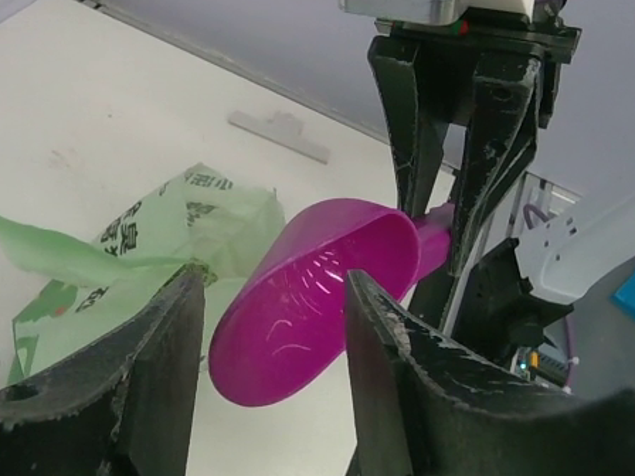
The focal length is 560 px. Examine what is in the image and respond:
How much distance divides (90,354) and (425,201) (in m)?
0.23

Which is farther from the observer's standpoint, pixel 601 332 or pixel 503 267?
pixel 601 332

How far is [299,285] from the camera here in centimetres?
21.4

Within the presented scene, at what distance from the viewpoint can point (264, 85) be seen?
852mm

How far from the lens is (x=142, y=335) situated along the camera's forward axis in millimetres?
97

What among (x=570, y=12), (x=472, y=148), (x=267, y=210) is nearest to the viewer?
(x=472, y=148)

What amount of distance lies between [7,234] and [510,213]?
64.9cm

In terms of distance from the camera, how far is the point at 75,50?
2.534 feet

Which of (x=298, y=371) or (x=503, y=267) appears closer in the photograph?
(x=298, y=371)

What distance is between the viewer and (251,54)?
2.870ft

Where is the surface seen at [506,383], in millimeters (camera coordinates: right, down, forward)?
(25, 19, 77)

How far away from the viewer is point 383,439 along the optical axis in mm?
95

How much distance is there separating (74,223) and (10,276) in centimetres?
9.1

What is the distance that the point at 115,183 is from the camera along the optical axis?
65.9 centimetres

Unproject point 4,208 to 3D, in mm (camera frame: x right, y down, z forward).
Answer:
(-355, -33, 601)

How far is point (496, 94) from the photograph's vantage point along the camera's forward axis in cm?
21.7

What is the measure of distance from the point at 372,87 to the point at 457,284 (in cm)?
33.0

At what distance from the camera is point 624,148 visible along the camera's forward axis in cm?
75.9

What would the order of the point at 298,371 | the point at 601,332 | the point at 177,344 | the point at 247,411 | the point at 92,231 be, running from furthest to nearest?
1. the point at 601,332
2. the point at 92,231
3. the point at 247,411
4. the point at 298,371
5. the point at 177,344

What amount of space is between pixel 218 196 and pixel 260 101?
0.43 metres

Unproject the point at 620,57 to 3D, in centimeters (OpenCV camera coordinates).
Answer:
(36.3, -21.8, 67.4)

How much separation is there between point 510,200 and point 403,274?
611mm

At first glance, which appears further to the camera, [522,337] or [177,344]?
[522,337]
